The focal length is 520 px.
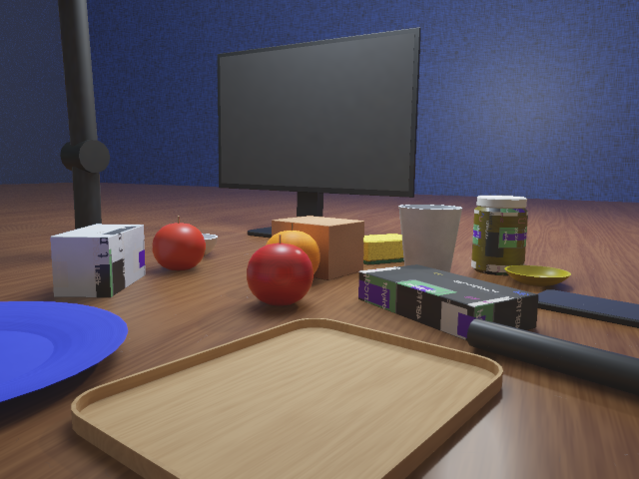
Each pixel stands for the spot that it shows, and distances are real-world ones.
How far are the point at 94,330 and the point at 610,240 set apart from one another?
109.3 centimetres

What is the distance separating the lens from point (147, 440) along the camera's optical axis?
290 mm

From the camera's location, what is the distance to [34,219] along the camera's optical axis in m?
1.413

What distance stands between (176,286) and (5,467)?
0.398m

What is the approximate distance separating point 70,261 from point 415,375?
0.422m

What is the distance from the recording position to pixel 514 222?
0.740m

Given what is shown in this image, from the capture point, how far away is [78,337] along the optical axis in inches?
17.25

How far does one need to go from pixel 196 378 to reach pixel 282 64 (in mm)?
909

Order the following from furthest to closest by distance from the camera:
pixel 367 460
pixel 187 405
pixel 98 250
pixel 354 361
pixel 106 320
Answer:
pixel 98 250 > pixel 106 320 > pixel 354 361 > pixel 187 405 > pixel 367 460

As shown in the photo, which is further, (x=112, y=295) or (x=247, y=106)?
(x=247, y=106)

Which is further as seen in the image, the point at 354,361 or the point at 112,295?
the point at 112,295

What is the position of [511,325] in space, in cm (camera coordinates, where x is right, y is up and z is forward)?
(18.2, -8.2, 48.7)

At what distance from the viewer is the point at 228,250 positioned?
3.087ft

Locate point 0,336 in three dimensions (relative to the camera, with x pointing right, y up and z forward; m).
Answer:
(-0.275, -0.084, 0.455)

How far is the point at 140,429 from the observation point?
302 mm

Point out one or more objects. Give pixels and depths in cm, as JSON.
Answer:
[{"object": "monitor", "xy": [320, 118], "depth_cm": 110.3}, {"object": "tray", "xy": [290, 406], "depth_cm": 33.1}, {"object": "box", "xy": [446, 298], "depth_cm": 48.6}, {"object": "phone", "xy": [616, 311], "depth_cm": 54.0}]

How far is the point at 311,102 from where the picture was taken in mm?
1113

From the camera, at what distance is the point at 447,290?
51.3 cm
